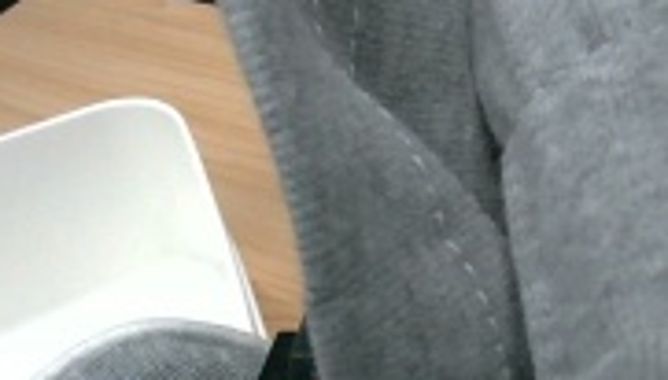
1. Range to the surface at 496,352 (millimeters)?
79
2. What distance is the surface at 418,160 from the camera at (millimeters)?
79
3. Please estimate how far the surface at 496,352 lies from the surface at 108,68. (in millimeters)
510
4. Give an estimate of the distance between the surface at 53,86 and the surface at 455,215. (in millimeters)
516
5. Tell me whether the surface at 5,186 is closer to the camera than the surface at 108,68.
yes
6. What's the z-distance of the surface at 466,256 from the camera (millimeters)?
79
